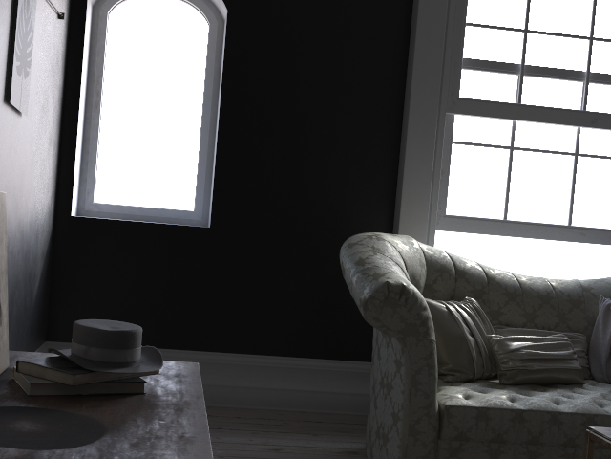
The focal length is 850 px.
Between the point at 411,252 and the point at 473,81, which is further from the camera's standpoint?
the point at 473,81

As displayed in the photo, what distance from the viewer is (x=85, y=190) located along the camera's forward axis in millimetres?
5300

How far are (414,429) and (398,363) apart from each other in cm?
29

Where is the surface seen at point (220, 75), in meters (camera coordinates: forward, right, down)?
(5.42, -0.55, -0.98)

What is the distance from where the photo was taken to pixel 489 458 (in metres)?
3.68

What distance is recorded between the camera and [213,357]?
16.8 feet

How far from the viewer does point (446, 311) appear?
4.25 metres

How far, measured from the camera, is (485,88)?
529 centimetres

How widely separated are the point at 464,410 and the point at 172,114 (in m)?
2.78

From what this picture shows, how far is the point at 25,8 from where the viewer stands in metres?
3.54

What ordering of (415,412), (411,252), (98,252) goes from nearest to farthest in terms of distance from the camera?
(415,412)
(411,252)
(98,252)

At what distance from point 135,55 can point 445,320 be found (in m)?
2.63

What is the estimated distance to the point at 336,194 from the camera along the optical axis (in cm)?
524

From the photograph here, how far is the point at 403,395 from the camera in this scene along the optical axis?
11.9ft

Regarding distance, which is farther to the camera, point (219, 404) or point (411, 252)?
point (219, 404)

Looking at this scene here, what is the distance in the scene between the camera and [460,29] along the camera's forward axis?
5.23 meters

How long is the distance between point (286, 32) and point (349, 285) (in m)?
2.00

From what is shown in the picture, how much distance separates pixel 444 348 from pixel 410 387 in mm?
587

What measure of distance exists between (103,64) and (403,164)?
6.47ft

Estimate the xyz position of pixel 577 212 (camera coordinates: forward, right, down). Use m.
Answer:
(5.44, 1.72, -0.10)

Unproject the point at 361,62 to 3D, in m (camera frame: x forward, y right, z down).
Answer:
(5.25, 0.34, -1.02)

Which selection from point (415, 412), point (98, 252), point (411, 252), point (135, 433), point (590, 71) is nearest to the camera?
point (135, 433)

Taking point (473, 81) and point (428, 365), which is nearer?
point (428, 365)
